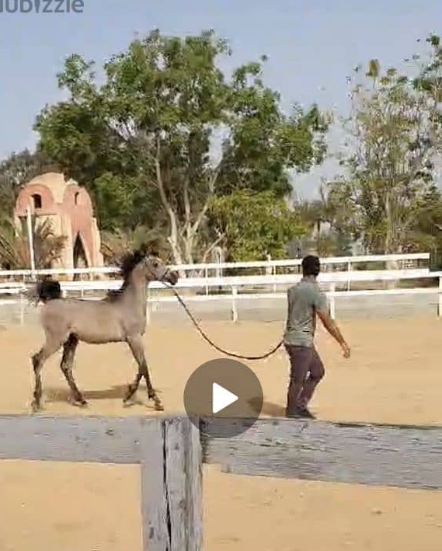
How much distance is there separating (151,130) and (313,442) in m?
23.5

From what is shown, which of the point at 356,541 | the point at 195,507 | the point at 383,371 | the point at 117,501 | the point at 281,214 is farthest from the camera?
the point at 281,214

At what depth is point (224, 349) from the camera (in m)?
12.5

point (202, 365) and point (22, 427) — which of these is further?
point (202, 365)

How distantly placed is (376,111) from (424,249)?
607cm

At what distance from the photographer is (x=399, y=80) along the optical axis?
27.2m

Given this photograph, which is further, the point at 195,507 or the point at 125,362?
the point at 125,362

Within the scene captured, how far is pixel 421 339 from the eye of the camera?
12881mm

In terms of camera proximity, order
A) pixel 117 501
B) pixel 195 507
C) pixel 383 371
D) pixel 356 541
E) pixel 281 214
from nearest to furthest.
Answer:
pixel 195 507 < pixel 356 541 < pixel 117 501 < pixel 383 371 < pixel 281 214

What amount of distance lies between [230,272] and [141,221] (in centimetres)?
844

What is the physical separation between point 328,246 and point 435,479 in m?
34.9

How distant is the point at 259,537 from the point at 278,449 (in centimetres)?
232

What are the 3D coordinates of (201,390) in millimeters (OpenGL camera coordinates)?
(-222, -1313, -9166)

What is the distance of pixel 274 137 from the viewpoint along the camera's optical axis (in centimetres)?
2519

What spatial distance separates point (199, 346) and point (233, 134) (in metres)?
13.3

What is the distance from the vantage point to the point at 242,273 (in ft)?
86.7

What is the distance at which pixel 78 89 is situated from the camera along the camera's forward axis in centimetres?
2473

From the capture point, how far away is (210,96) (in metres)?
24.5

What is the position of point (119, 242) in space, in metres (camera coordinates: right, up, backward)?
(-3.63, 1.16, -28.62)

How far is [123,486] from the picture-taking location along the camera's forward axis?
18.1 ft

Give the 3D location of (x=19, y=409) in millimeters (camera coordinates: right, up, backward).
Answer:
(-2112, -1411, -8430)

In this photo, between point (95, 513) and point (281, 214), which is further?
point (281, 214)

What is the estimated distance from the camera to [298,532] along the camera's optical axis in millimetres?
4566
